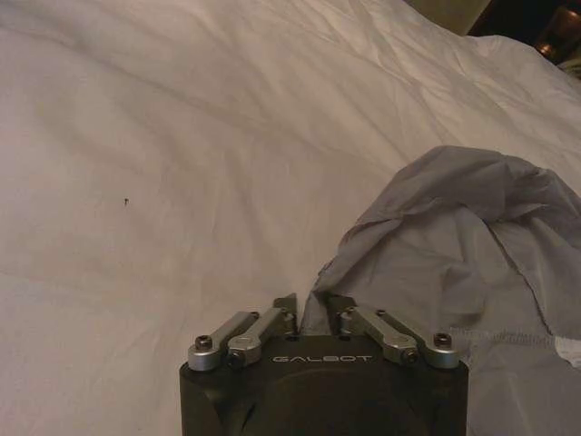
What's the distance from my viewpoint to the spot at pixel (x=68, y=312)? 0.15 meters.
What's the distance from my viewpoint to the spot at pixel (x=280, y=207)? 0.26 meters.
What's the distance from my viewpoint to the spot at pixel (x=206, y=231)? 0.21 meters.
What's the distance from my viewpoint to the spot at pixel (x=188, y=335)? 0.17 meters.
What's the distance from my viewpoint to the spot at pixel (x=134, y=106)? 0.26 meters.
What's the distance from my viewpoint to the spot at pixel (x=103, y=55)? 0.30 meters.
